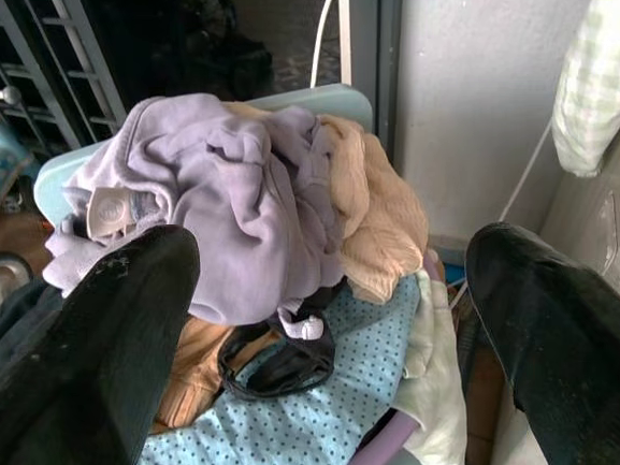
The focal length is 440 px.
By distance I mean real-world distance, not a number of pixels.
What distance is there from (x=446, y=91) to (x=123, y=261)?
0.850m

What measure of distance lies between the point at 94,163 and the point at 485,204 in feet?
2.612

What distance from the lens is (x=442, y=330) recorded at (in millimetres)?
325

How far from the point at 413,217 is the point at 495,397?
0.659 meters

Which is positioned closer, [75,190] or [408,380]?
[408,380]

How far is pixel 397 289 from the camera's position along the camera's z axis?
35.1cm

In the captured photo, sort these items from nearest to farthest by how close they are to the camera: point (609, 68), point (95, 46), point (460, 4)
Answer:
1. point (609, 68)
2. point (460, 4)
3. point (95, 46)

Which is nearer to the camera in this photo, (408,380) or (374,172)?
(408,380)

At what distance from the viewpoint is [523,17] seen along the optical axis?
2.309 feet

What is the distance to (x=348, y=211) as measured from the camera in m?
0.335

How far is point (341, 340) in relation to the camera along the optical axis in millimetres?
304

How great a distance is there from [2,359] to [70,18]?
0.945 m

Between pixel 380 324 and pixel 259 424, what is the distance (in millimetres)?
108

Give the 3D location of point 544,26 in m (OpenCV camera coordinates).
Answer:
(0.380, -0.335, 0.701)

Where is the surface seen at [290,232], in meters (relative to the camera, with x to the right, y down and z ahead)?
(-0.011, 0.000, 0.261)

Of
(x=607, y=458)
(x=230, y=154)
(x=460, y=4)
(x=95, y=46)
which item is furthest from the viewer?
(x=95, y=46)

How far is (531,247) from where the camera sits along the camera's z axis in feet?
0.277

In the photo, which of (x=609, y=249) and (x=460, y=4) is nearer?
(x=609, y=249)

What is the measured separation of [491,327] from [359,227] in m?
0.255

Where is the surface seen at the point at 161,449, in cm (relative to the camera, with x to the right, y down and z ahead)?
(-8.7, 12.8, 25.8)

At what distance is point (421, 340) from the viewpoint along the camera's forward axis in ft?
1.022

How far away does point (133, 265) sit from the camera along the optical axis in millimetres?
74

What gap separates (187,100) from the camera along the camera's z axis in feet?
1.244
